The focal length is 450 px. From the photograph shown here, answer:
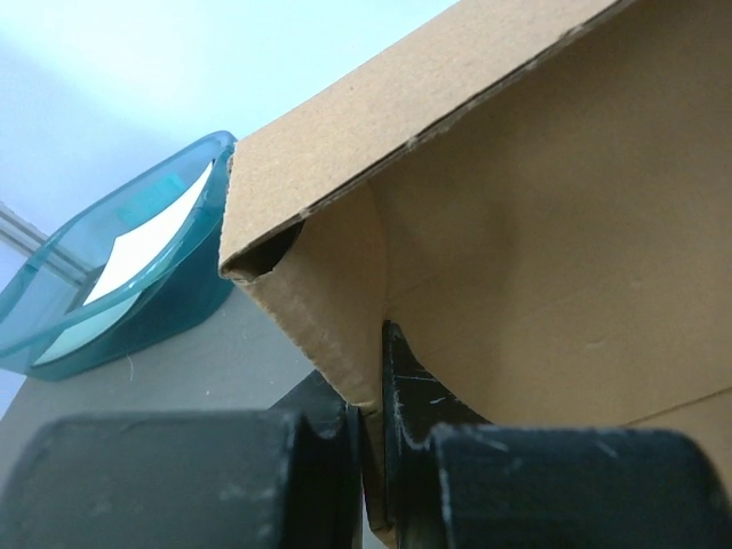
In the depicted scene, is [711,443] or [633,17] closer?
[633,17]

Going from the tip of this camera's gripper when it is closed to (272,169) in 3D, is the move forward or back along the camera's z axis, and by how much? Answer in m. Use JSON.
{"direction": "back", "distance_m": 0.055}

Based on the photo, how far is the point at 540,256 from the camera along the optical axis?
0.572 feet

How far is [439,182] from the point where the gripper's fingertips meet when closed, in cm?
5.8

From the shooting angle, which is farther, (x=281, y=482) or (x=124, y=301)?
(x=124, y=301)

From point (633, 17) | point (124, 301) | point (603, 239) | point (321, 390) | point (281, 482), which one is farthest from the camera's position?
point (124, 301)

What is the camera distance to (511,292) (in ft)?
0.585

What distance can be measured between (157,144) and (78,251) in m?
0.203

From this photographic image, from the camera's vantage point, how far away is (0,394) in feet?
1.786

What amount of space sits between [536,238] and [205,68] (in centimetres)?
49.6

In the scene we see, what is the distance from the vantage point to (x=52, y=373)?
19.27 inches

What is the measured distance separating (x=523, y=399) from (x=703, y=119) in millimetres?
124

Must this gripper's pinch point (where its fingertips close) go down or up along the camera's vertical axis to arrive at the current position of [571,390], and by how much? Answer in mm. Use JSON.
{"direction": "down", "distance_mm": 30}

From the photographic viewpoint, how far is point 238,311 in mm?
406

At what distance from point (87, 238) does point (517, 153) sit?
0.662 metres

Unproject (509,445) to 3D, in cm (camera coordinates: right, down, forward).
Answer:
(1.0, 1.2, 3.2)

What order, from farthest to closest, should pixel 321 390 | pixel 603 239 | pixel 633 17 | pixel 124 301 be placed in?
pixel 124 301 > pixel 603 239 > pixel 633 17 > pixel 321 390

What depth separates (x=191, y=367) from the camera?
389 millimetres

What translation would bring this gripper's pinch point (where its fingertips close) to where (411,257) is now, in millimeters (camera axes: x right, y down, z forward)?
(14, -26, 19)

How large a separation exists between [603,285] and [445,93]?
130 mm

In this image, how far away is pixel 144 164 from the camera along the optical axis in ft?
1.991

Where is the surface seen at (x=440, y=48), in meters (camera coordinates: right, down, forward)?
(0.016, -0.052, 0.101)

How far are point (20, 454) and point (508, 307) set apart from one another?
518mm

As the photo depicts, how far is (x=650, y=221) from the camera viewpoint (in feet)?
0.555

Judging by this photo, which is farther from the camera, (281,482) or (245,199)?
(245,199)

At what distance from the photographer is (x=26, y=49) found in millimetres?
497

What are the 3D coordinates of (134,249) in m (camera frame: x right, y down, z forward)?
(-0.296, -0.032, 0.553)
